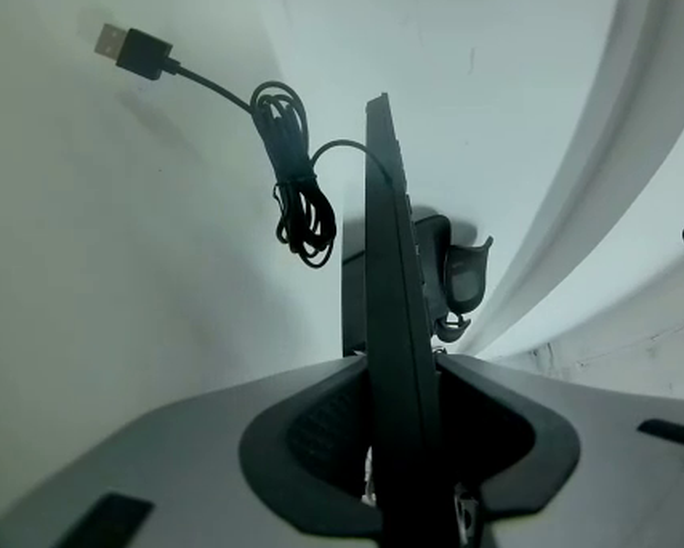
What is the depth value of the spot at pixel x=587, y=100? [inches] 9.8in
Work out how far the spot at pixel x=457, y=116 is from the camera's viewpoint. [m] 0.371m
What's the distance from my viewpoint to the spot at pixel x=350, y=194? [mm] 613mm
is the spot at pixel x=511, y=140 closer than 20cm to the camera No
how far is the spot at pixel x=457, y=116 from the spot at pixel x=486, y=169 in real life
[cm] 17.2cm
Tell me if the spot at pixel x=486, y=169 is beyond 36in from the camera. No
